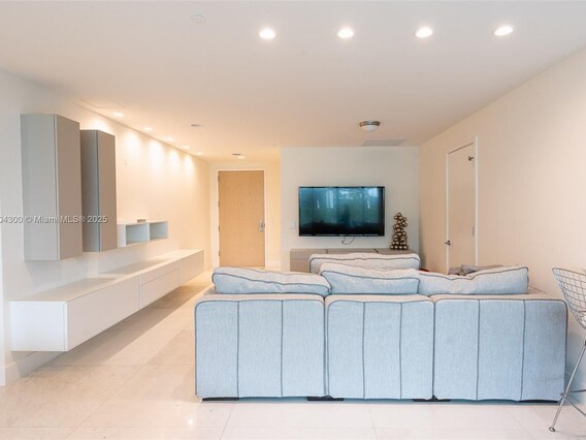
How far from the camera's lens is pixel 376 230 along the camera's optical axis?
5.72 metres

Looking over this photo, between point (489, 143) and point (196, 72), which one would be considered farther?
point (489, 143)

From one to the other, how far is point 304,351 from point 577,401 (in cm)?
184

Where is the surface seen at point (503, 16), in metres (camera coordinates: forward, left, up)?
(1.90, -1.14, 1.10)

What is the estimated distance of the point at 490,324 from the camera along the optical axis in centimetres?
219

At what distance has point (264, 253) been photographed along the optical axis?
7698 millimetres

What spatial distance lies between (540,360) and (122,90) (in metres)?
3.73

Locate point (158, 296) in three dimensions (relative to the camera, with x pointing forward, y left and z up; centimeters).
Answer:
(420, 155, -89)

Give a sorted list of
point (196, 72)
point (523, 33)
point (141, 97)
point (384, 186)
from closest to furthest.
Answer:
1. point (523, 33)
2. point (196, 72)
3. point (141, 97)
4. point (384, 186)

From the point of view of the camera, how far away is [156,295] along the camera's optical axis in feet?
13.6

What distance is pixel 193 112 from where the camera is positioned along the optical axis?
3.78 meters

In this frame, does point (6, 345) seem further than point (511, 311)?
Yes

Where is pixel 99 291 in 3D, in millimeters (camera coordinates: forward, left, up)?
(3121, 1644, -611)

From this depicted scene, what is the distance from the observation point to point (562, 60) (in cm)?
245

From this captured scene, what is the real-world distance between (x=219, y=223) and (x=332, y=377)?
584 centimetres

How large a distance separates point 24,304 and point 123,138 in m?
2.29

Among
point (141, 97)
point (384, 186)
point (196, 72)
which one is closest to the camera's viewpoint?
point (196, 72)

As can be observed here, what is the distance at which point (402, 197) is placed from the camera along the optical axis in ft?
19.2

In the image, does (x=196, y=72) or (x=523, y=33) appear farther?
(x=196, y=72)

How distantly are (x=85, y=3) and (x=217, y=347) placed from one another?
80.1 inches

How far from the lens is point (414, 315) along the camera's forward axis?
224 centimetres

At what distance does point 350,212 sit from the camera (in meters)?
5.71

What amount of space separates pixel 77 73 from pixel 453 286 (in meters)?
3.14
